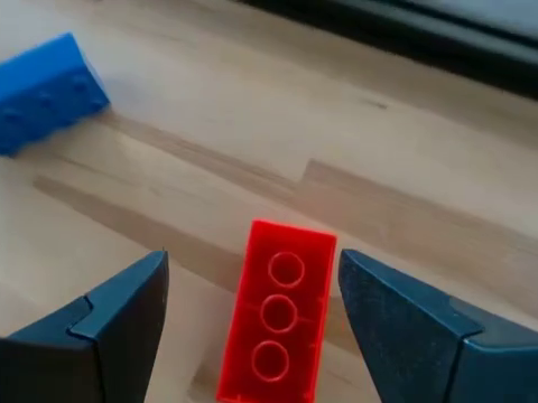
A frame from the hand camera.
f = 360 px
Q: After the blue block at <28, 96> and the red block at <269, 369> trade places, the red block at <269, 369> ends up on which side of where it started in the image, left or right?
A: left
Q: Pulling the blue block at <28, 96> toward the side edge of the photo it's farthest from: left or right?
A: right
